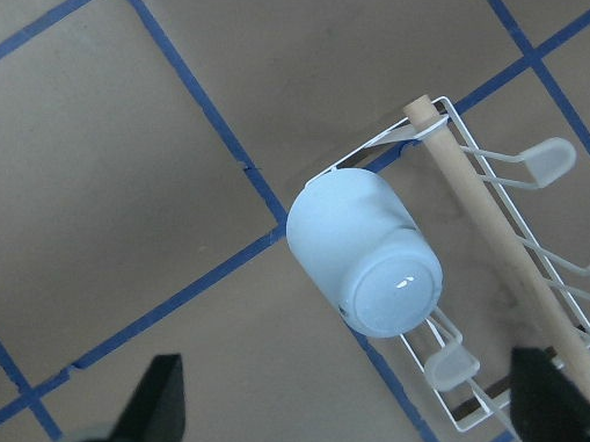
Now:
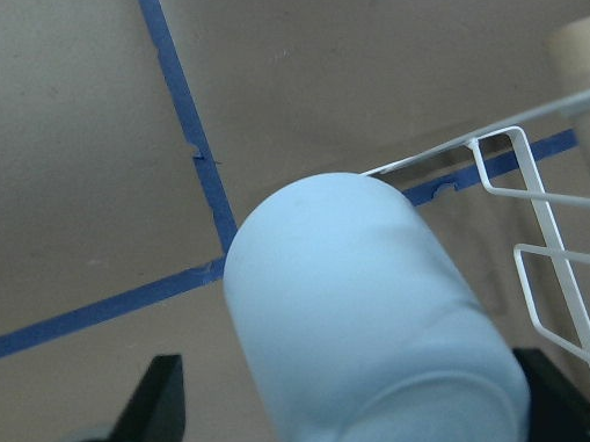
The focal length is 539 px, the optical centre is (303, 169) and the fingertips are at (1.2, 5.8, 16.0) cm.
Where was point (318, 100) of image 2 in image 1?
[311, 112]
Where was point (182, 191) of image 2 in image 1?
[242, 192]
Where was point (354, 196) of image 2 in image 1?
[344, 184]
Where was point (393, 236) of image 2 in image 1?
[367, 200]
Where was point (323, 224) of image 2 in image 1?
[332, 205]
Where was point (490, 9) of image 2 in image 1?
[410, 19]
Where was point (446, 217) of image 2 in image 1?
[409, 165]
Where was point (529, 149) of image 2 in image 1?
[453, 109]
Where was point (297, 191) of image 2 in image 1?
[314, 190]
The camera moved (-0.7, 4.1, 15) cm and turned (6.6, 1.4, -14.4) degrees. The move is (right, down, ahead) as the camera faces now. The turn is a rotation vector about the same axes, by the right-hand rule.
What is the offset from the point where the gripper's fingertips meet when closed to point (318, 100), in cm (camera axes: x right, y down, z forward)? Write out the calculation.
Match in image 1: (311, 112)
Lens distortion: small
With the camera's turn undone = (311, 112) rotated by (-6.6, -1.4, 14.4) degrees = (304, 176)
Disparity in y = 176 - 100 = 76 px
Pixels from centre = 176 - 169 = 7 px
Depth = (focal length * move down - pixels from centre * move ahead) / disparity = (539 * 4.1 - 7 * 15) / 76 = (2209.9 - 105) / 76 = 2104.9 / 76 = 27.7 cm
Right of the camera = (x - centre x) * depth / focal length = (318 - 303) * 27.7 / 539 = 0.8 cm
Down from the camera = (y - centre y) * depth / focal length = (100 - 169) * 27.7 / 539 = -3.5 cm
From the fingertips = (right, down, depth) - fingertips = (0.8, -3.5, 27.7) - (1.2, 5.8, 16.0) = (-0.4, -9.3, 11.7) cm
Between the fingers? no
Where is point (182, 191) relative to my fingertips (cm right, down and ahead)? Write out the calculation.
Match in image 1: (242, 192)
Lens distortion: small
With the camera's turn undone = (242, 192) rotated by (-6.6, -1.4, 14.4) degrees = (216, 236)
Disparity in y = 236 - 191 = 45 px
Pixels from centre = 236 - 169 = 67 px
Depth = (focal length * move down - pixels from centre * move ahead) / disparity = (539 * 4.1 - 67 * 15) / 45 = (2209.9 - 1005) / 45 = 1204.9 / 45 = 26.8 cm
Right of the camera = (x - centre x) * depth / focal length = (182 - 303) * 26.8 / 539 = -6.0 cm
Down from the camera = (y - centre y) * depth / focal length = (191 - 169) * 26.8 / 539 = 1.1 cm
From the fingertips = (right, down, depth) - fingertips = (-6.0, 1.1, 26.8) - (1.2, 5.8, 16.0) = (-7.2, -4.7, 10.8) cm
Between the fingers? no
